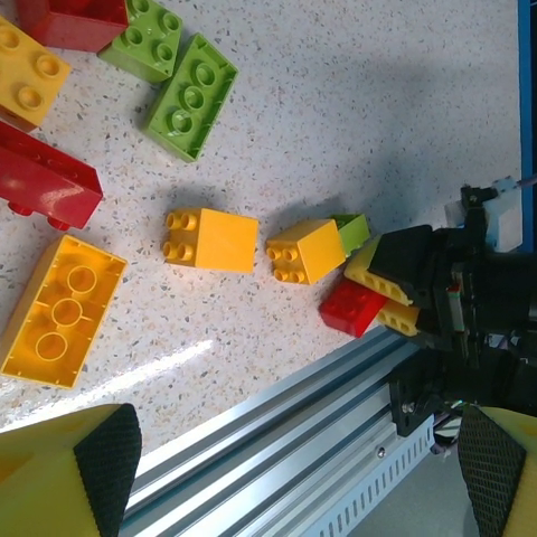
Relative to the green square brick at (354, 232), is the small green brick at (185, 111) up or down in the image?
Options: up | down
up
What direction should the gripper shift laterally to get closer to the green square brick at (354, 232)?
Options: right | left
right
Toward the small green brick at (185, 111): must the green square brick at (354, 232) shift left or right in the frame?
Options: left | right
left
